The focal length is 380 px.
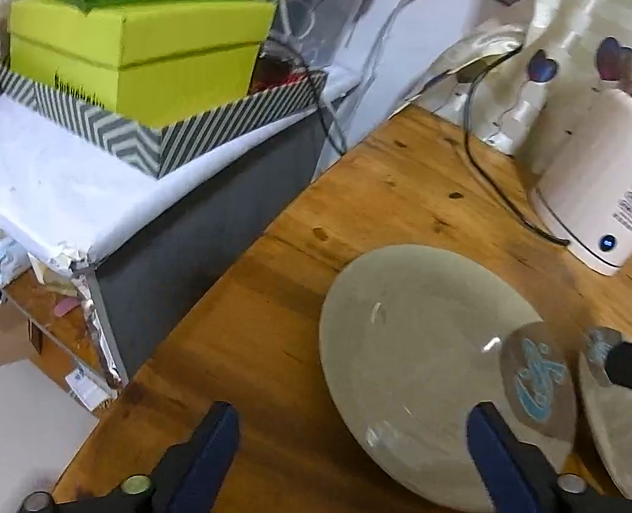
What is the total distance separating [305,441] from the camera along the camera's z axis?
13.7 centimetres

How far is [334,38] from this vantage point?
0.466 m

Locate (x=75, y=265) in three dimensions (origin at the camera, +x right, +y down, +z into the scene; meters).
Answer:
(-0.132, 0.000, 0.175)

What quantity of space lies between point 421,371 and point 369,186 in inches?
6.30

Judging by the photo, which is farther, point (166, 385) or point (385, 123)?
point (385, 123)

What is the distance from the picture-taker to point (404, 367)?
16.5 cm

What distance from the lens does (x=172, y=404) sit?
13.4 centimetres

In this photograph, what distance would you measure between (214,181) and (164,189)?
79 millimetres

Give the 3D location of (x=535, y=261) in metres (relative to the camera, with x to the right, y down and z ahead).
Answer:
(0.191, -0.001, 0.289)

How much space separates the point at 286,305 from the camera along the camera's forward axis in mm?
184

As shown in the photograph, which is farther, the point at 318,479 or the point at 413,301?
the point at 413,301

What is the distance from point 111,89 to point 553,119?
50.4 centimetres

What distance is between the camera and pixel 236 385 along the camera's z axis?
5.78 inches

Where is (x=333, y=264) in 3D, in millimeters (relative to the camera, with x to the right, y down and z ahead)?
(10, 4, 212)

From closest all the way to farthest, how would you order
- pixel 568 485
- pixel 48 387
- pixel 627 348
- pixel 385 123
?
pixel 568 485
pixel 627 348
pixel 385 123
pixel 48 387

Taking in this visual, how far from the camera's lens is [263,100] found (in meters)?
0.282

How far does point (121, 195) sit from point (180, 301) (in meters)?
0.163

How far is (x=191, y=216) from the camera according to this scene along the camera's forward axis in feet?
0.985

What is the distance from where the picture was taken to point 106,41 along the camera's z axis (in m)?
0.182

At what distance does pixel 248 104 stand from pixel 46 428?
0.803m

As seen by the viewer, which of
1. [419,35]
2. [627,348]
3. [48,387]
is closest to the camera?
[627,348]

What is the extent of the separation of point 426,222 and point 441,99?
0.314m

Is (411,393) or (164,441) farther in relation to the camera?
(411,393)
